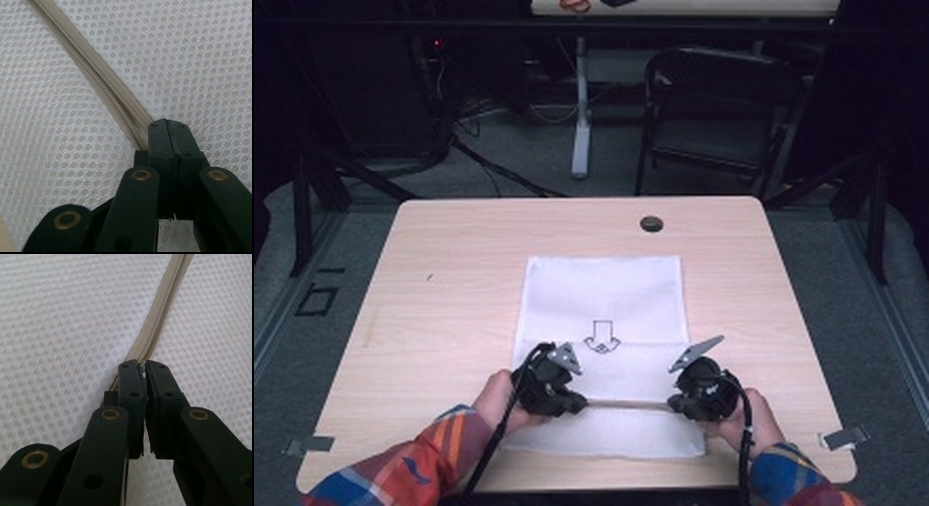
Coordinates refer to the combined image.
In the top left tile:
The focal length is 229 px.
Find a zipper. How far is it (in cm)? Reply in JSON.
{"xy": [98, 79], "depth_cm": 12.0}
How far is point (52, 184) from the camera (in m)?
0.113
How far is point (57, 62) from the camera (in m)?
0.124
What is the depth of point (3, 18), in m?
0.132
